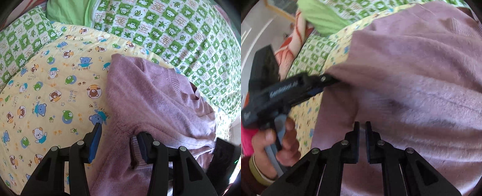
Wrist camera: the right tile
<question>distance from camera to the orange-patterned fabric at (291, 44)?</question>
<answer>approx. 0.357 m</answer>
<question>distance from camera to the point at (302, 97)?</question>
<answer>approx. 0.099 m</answer>
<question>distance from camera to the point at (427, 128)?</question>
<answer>approx. 0.082 m</answer>
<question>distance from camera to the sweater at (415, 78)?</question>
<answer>approx. 0.092 m</answer>
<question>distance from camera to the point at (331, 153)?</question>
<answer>approx. 0.061 m</answer>
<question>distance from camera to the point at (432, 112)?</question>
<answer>approx. 0.080 m</answer>
